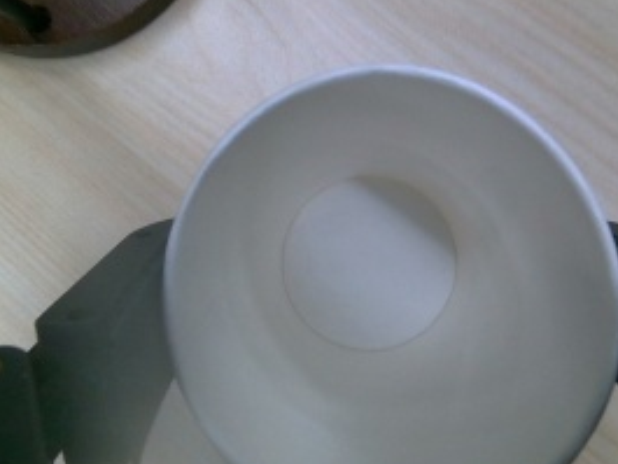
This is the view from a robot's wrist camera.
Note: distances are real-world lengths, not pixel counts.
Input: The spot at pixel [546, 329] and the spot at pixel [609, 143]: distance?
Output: Straight line: 92 mm.
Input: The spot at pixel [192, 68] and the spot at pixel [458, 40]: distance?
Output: Straight line: 84 mm.
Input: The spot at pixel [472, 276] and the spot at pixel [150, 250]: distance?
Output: Straight line: 80 mm.
